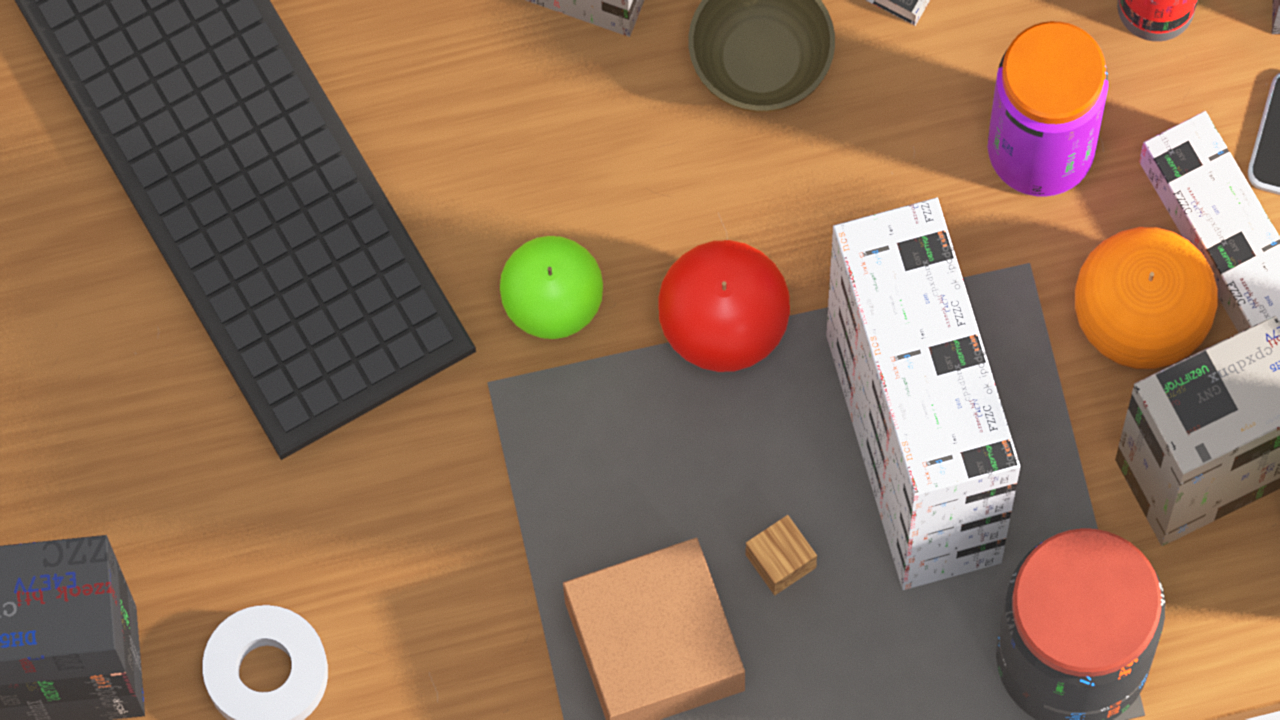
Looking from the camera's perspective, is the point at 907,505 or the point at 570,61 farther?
the point at 570,61

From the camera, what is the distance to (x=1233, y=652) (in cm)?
330.9

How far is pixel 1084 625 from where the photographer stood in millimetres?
3170

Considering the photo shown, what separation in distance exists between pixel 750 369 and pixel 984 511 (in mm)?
223

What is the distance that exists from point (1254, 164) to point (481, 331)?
46.2 centimetres

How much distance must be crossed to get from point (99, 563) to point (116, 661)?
0.056 metres

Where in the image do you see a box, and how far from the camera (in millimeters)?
(655, 635), 3262 millimeters

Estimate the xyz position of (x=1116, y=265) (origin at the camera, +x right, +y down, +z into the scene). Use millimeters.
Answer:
(272, -54, 3299)

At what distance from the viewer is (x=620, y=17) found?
11.114 feet

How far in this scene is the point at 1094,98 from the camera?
325.1 centimetres

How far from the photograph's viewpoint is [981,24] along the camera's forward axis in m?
3.416

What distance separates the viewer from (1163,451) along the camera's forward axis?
3193mm

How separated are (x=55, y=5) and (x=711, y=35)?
1.270 ft

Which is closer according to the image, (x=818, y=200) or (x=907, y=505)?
(x=907, y=505)

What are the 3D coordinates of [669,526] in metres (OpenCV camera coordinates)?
(0.017, 0.096, 3.331)

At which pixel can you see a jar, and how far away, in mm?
(1080,627), 3169 mm

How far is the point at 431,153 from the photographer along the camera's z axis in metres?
3.398

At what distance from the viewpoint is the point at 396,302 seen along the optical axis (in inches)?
132.23
